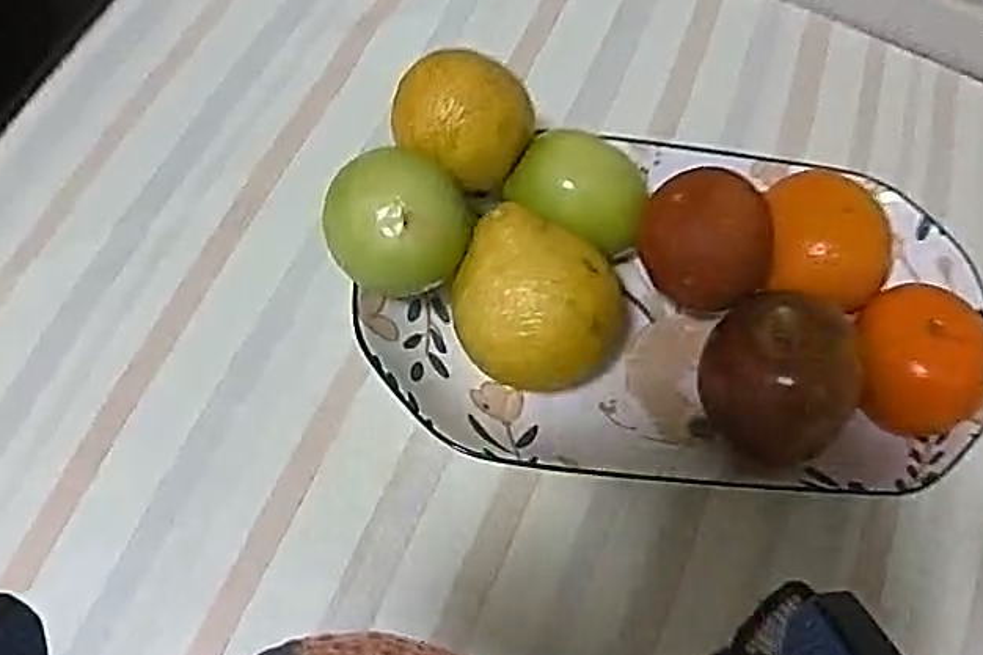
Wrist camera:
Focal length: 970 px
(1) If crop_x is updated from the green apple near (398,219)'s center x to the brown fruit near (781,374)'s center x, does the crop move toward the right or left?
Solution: right
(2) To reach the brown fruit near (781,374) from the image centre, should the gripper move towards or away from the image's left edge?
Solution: away from
